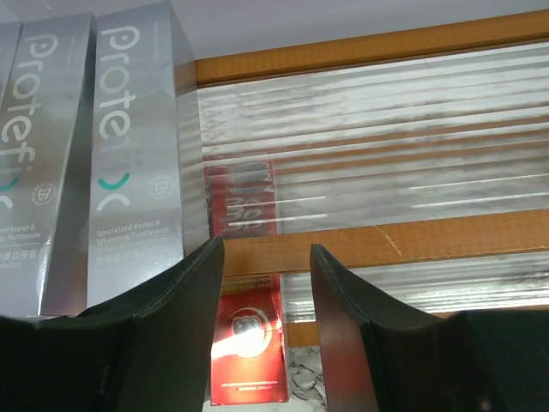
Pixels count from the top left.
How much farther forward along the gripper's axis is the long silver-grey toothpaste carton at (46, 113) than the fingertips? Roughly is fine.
The approach depth from the fingertips to the long silver-grey toothpaste carton at (46, 113) is about 7 cm.
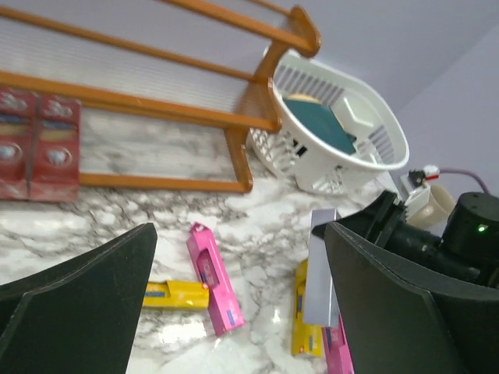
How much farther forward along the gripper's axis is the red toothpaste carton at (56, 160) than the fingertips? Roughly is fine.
The approach depth from the fingertips to the red toothpaste carton at (56, 160) is about 22 cm.
